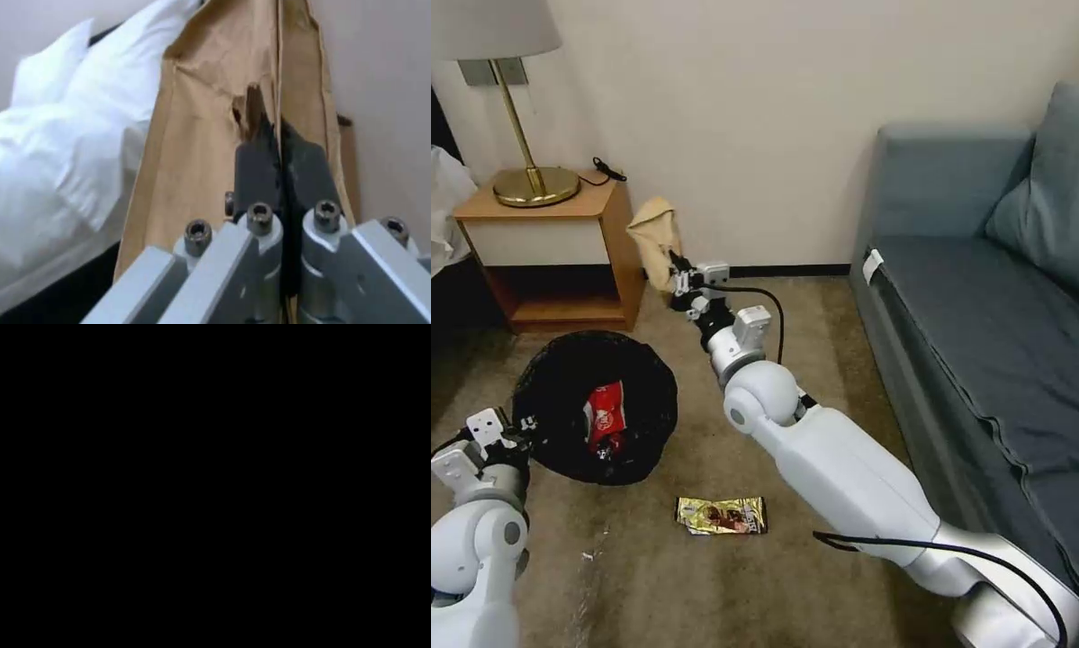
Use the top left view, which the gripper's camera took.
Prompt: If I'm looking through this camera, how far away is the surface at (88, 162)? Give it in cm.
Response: 70.1 centimeters

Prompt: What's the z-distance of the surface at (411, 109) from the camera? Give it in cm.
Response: 81.5 centimeters

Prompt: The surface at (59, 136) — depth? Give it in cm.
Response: 73.3 centimeters

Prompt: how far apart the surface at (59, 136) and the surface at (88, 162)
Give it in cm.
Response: 9.4 centimeters

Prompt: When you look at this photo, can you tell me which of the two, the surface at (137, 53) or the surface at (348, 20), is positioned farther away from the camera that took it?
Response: the surface at (137, 53)

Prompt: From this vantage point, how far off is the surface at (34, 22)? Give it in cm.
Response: 178.5 centimeters

